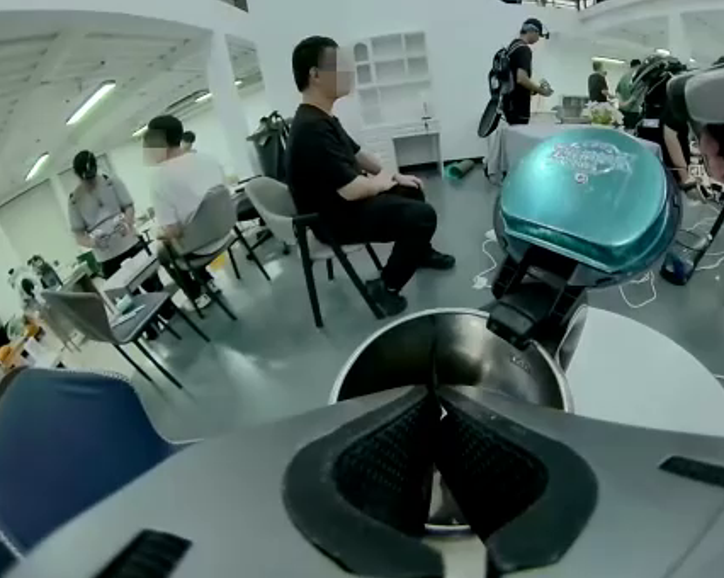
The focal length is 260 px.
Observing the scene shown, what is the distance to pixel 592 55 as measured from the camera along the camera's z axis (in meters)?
2.31

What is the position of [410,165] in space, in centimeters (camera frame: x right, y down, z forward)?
(71.1, -197.0, 377.0)

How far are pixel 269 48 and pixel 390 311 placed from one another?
161.69 inches

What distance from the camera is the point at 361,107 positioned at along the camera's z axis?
3.19 m

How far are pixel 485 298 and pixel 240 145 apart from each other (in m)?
3.34

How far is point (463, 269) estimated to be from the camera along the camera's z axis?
1.65 meters

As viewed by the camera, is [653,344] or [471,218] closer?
[653,344]

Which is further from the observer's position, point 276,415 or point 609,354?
point 276,415

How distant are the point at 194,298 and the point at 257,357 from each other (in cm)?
88.6

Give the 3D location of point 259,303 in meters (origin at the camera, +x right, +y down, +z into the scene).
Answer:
(-0.778, 0.114, 1.975)

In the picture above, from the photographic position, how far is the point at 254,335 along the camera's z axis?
1.71 m

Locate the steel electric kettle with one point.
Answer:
[396, 361]

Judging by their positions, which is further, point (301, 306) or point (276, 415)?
point (301, 306)

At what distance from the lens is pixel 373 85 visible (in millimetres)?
2973

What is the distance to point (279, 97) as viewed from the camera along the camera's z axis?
10.664ft

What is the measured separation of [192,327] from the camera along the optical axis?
1662 mm

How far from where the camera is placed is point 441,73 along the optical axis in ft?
9.09

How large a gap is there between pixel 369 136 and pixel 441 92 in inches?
48.53
